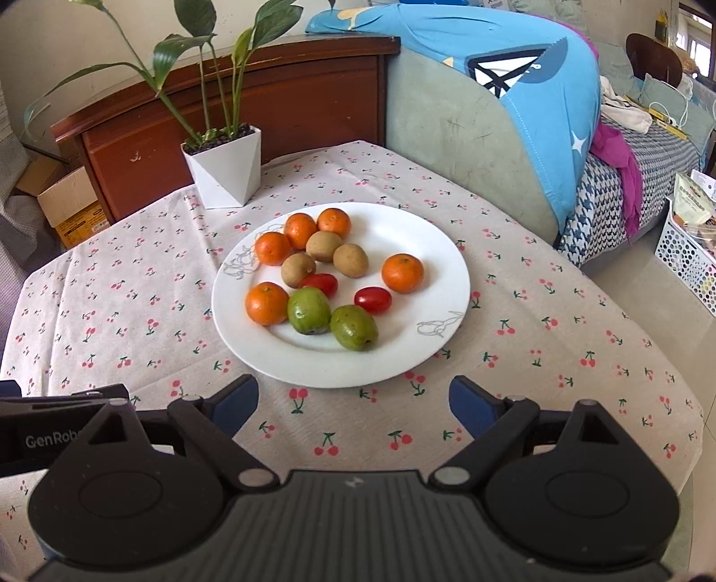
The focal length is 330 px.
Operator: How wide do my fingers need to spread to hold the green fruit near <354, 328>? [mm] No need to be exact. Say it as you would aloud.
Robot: Twenty-seven millimetres.
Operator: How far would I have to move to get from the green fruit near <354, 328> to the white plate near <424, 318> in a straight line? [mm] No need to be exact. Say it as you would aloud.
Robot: Fifty-five millimetres.
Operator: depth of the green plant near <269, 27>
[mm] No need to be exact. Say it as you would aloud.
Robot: Two hundred ninety millimetres.
